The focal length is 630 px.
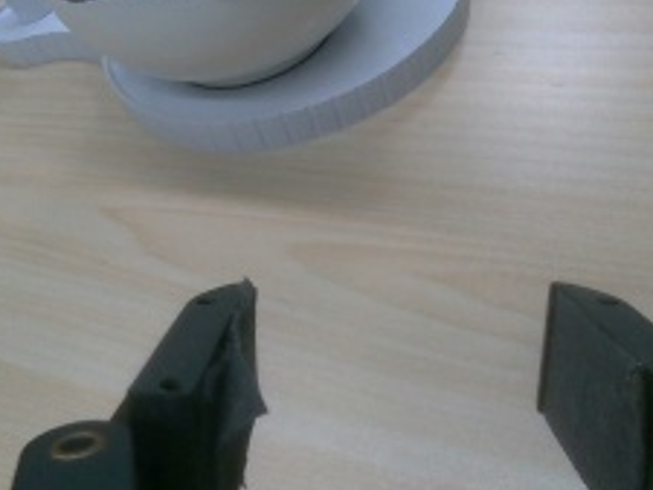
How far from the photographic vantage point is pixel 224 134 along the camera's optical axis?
0.814 ft

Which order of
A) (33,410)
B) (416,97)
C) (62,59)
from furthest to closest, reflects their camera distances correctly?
(62,59) → (416,97) → (33,410)

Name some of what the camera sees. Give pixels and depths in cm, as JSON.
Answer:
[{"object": "white bowl", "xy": [224, 10], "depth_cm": 20.4}]

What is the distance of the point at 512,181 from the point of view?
0.208 metres

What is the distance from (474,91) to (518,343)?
10.9 centimetres

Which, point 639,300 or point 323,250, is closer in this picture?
point 639,300

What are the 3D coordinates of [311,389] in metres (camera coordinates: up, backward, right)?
(-0.042, -0.179, -0.004)

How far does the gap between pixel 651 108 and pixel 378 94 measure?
0.095 meters

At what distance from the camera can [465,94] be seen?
0.241 meters

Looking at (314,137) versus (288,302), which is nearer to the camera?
(288,302)

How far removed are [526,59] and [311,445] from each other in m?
0.168

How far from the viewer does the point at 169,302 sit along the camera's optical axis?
0.694ft

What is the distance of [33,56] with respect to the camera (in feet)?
1.088

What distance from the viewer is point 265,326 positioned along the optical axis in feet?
0.644

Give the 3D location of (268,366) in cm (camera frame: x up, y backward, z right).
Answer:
(-3.6, -18.7, -1.7)

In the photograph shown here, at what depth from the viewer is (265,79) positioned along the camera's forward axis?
9.88 inches

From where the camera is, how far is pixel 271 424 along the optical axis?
17.5 cm

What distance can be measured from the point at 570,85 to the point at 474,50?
0.043 metres
